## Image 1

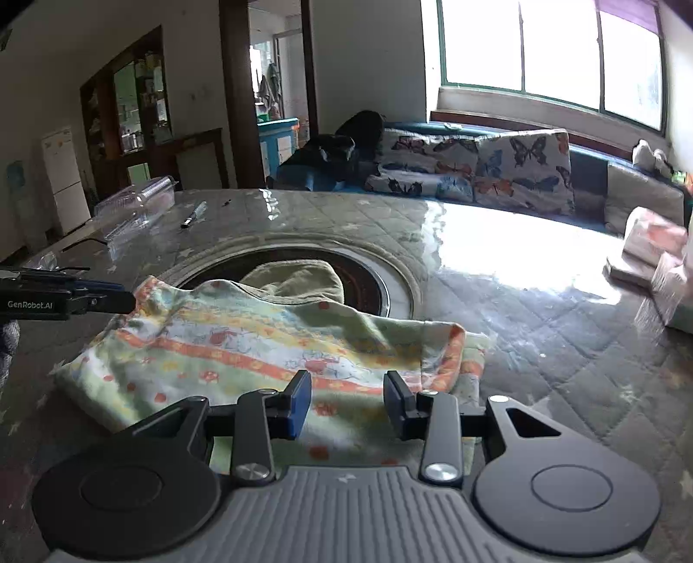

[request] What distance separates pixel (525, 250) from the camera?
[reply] 36.3 cm
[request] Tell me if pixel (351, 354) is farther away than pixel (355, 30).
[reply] no
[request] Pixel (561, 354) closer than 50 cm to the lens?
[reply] yes
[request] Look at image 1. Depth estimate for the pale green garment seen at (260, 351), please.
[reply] 21.5 cm
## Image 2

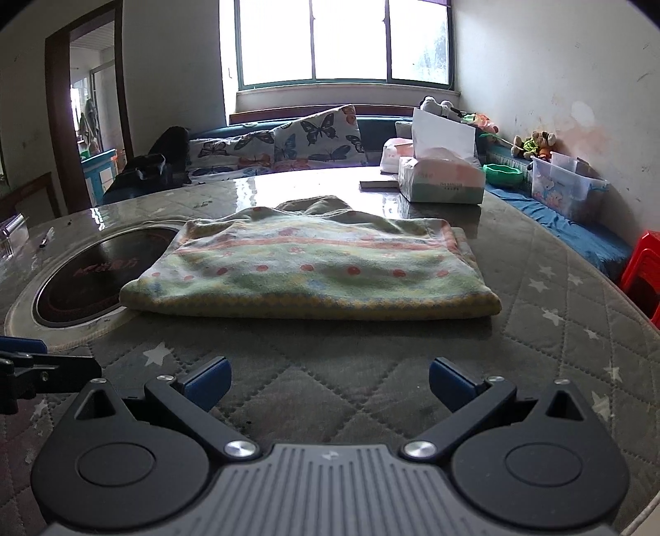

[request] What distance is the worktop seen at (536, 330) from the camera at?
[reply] 20.2 cm
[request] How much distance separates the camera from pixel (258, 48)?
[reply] 212.9 cm
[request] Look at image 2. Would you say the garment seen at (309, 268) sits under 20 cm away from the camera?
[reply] no
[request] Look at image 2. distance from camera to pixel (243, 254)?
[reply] 26.2 cm
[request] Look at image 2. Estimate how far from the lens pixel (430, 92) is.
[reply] 237.1 cm
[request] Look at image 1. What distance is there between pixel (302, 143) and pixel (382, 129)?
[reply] 261.5 cm
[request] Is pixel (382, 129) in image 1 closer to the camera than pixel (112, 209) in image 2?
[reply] no
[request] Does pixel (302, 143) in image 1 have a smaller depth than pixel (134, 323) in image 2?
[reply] no
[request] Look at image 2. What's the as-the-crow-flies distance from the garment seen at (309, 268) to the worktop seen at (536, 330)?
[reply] 18.9 cm
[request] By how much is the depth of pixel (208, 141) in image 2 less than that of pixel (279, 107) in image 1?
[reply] 194.9 cm
